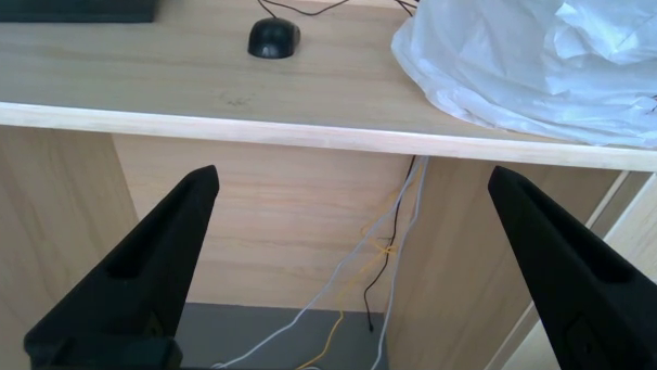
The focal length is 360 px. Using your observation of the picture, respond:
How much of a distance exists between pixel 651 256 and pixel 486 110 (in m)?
0.253

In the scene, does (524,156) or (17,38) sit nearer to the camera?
(524,156)

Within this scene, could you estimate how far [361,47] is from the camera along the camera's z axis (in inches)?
18.04

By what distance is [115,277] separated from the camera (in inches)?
3.15

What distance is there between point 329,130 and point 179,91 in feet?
0.462

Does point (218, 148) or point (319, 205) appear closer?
point (218, 148)

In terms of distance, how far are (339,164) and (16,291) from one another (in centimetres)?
65.5

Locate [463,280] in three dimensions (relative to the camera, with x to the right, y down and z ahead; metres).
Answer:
(0.235, 0.167, 0.615)

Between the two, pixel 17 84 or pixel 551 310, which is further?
pixel 17 84

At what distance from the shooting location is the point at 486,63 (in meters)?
0.269

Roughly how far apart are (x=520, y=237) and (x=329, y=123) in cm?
18.6

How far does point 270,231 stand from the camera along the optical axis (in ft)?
3.270

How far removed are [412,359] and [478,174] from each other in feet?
1.749

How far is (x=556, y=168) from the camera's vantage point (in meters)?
0.398

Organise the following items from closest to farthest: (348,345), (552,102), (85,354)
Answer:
1. (85,354)
2. (552,102)
3. (348,345)

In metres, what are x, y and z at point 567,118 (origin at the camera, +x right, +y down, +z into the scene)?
(0.176, -0.049, 0.260)

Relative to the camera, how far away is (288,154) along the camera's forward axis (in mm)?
844

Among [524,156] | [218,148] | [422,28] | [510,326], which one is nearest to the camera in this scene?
[524,156]

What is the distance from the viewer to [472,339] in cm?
57.3

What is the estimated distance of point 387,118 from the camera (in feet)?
0.942

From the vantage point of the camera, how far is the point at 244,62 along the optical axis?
1.266 feet

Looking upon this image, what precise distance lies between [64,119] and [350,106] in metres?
0.225

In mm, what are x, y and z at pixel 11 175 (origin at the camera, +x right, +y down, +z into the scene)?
(-515, -16, 571)
